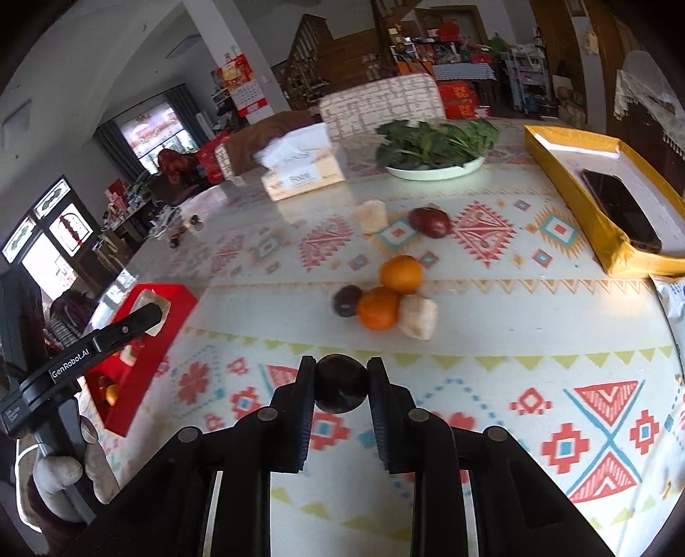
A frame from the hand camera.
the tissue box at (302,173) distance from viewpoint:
40.5 cm
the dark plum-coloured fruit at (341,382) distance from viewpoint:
10.7 cm
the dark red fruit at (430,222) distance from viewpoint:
23.5 cm
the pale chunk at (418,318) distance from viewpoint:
17.1 cm
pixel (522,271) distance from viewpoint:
18.7 cm
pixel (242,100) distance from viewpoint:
200.5 cm
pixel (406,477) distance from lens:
12.8 cm
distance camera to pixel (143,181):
287.6 cm
